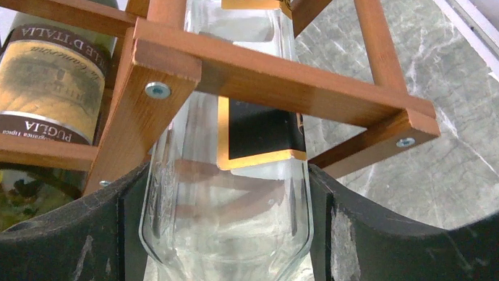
If this image were split down the middle into two tiles, which tile would lack the dark green bottle seen at (39, 101), right or left?
Answer:
right
To bring the dark green bottle seen at (39, 101) and the gripper together by moving only the gripper, which way should it go in the camera view: left or right?
Answer:
left
